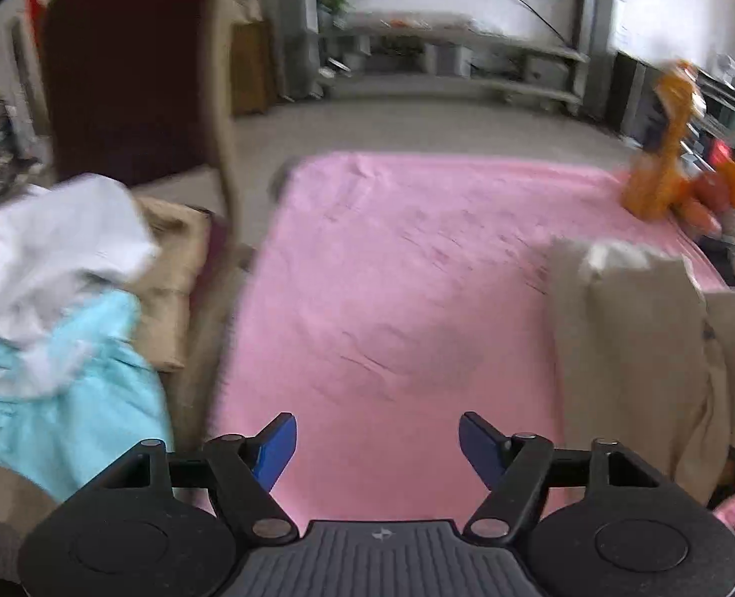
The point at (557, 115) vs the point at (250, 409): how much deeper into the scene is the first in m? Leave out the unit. 1.698
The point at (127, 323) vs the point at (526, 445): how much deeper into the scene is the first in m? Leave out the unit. 0.188
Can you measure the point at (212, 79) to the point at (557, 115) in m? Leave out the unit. 2.336
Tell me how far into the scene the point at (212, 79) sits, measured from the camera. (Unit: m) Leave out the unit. 0.382
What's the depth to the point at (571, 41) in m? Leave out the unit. 1.705
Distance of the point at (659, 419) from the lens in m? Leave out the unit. 0.237
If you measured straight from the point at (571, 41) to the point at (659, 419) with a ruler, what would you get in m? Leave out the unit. 2.522
